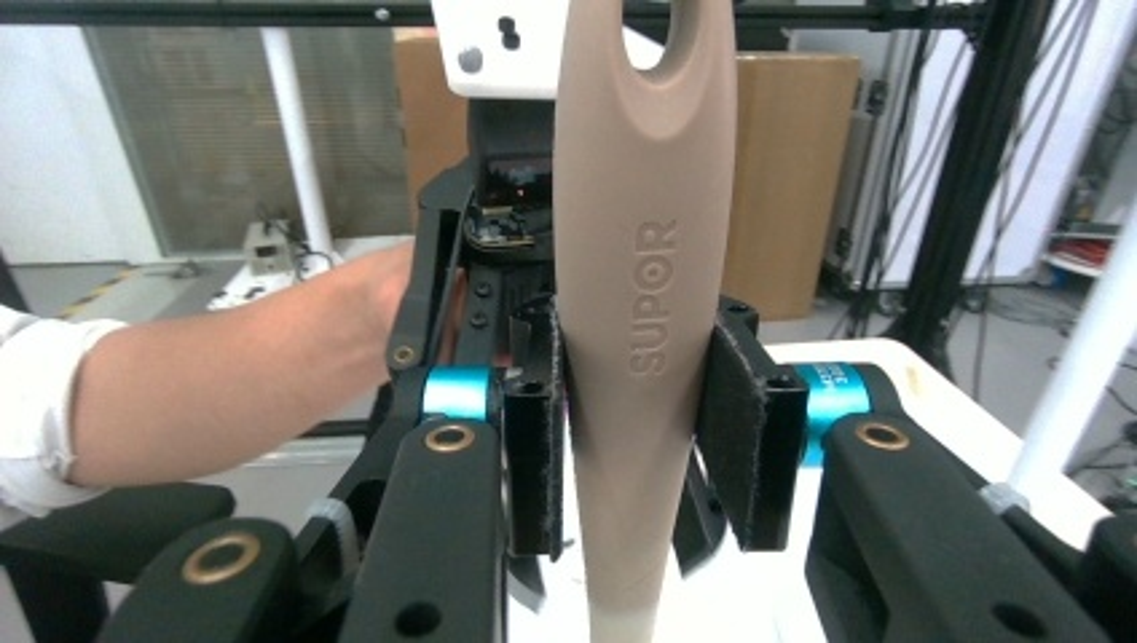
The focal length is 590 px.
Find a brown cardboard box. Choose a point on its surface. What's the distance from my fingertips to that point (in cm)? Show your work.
Where the fingertips would meet: pixel (614, 354), depth ≈ 11.2 cm
Brown cardboard box: pixel (795, 87), depth ≈ 170.4 cm
Forward = object depth - fingertip depth = 170.4 - 11.2 = 159.2 cm
Right of the fingertips ≈ 65.8 cm
Down from the fingertips ≈ -69.3 cm
Straight-line distance = √(forward² + right² + down²) = √(159.2² + 65.8² + (-69.3)²) = 185.7 cm
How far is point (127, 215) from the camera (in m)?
2.47
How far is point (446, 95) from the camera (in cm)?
166.4
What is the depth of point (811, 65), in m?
1.68
